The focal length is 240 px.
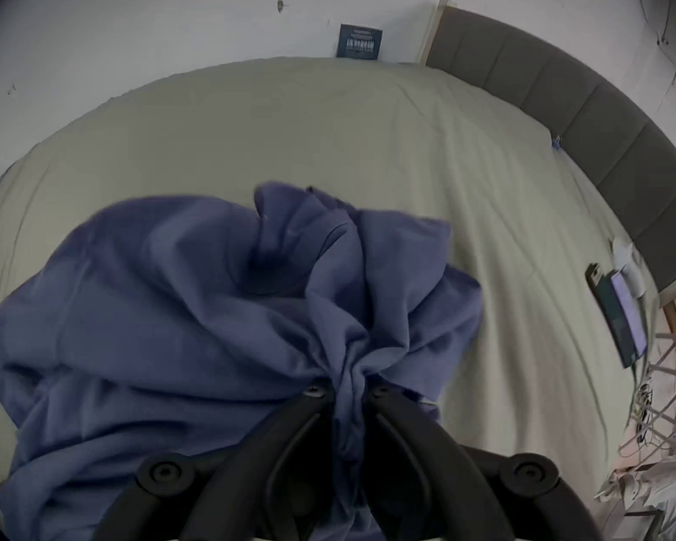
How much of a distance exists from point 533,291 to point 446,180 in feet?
0.495

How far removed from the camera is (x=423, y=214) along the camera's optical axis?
206 millimetres

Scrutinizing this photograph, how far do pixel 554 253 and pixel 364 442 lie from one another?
0.303 metres

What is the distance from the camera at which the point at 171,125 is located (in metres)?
0.251

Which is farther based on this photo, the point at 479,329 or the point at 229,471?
the point at 479,329

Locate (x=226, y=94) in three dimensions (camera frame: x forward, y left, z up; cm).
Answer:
(31.6, 19.1, 29.6)

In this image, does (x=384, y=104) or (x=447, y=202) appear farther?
(x=384, y=104)

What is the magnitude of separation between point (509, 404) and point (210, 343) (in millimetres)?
197

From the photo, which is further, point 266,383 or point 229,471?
point 266,383

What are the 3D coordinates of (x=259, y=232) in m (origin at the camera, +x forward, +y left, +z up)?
(0.145, 0.048, 0.024)

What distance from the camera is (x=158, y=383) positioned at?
0.332ft

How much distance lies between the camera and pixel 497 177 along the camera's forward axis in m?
0.273

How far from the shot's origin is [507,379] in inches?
5.39

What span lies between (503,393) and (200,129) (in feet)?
1.340

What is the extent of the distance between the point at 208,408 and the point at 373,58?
1.113 metres

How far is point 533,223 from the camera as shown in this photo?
0.238m

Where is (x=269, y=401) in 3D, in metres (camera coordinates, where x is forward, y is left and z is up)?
(0.114, 0.037, -0.069)

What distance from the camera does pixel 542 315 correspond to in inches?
6.76

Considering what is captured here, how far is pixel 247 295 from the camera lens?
0.468 feet

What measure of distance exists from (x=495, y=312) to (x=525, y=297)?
5.0 centimetres

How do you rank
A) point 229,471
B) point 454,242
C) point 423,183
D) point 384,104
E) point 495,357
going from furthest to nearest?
point 384,104
point 423,183
point 454,242
point 495,357
point 229,471

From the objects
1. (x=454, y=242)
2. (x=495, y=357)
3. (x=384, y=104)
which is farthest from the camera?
(x=384, y=104)

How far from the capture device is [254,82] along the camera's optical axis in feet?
1.173
